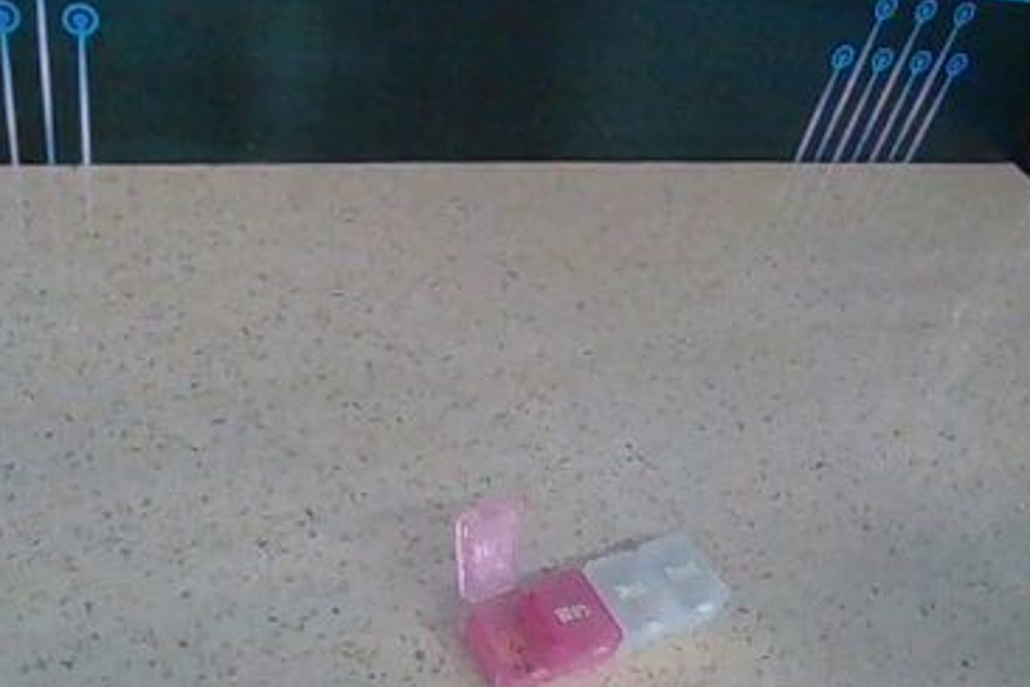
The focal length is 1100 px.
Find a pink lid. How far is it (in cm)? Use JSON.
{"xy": [491, 525], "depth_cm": 44.8}
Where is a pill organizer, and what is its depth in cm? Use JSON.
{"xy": [567, 620], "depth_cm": 45.0}
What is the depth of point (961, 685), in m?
0.51
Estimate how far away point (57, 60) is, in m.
0.57
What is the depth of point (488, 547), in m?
0.45
